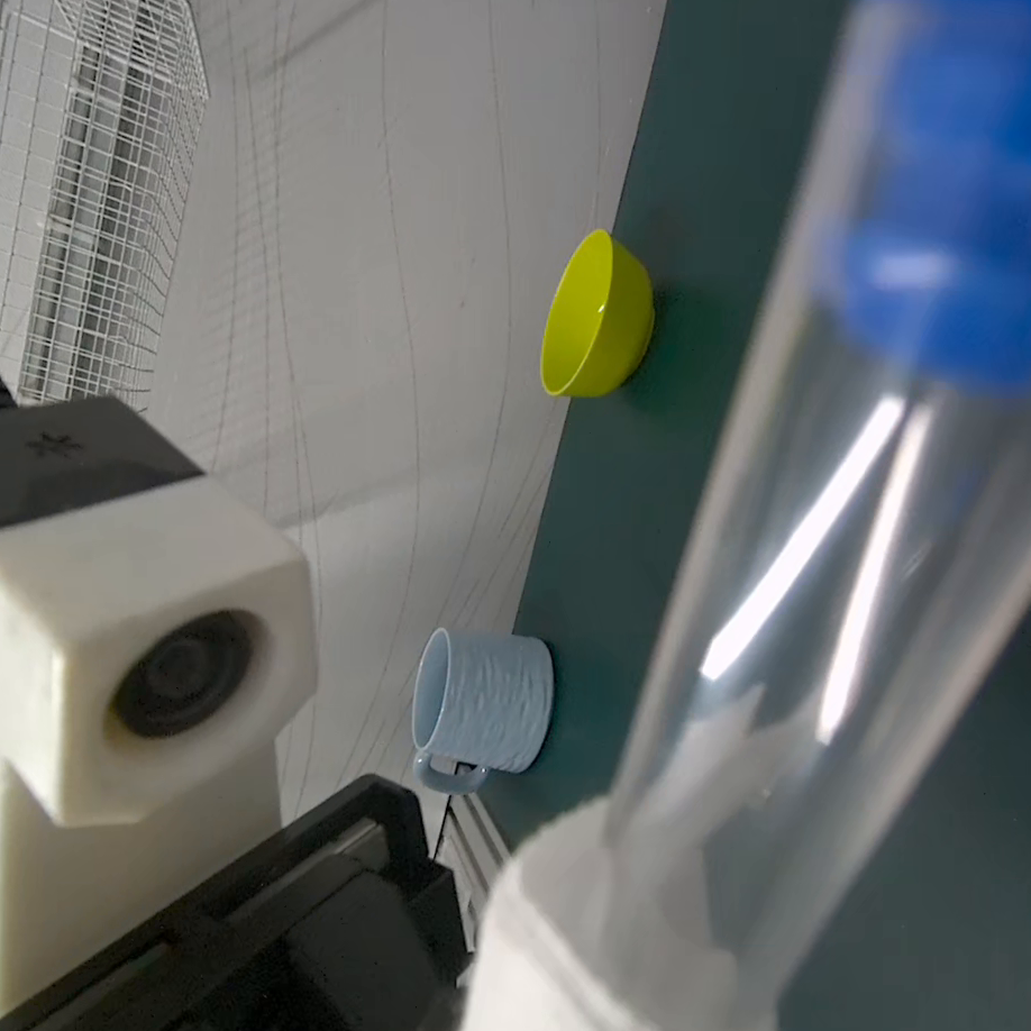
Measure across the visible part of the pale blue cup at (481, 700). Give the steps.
True size ≈ 11.6 cm
Endpoints: (475, 790), (487, 633)
Size in pixels = √((487 − 475)² + (790 − 633)²) = 157 px
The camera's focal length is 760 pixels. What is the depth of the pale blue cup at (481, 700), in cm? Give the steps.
Distance from the camera = focal length × true size / size in pixels = 760 × 11.6 / 157 = 56.2 cm
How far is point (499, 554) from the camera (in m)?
0.693
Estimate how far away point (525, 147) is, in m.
0.638
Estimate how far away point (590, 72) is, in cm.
64.4
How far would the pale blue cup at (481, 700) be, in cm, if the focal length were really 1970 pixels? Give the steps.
Distance from the camera = focal length × true size / size in pixels = 1970 × 11.6 / 157 = 145.6 cm
